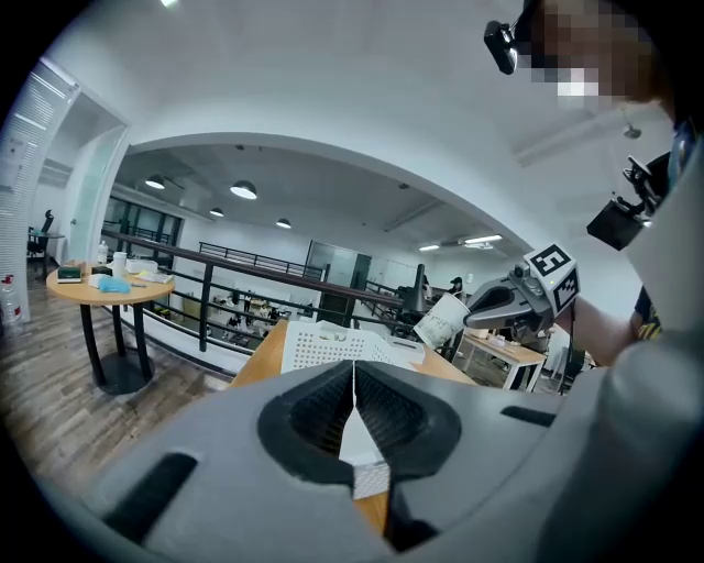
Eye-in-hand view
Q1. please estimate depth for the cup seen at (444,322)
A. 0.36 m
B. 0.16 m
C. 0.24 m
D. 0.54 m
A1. C

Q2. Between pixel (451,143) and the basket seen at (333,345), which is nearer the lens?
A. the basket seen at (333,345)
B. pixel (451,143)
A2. A

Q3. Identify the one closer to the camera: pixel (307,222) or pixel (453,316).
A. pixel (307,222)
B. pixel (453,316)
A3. B

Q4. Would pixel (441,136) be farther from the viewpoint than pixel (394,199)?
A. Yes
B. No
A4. B

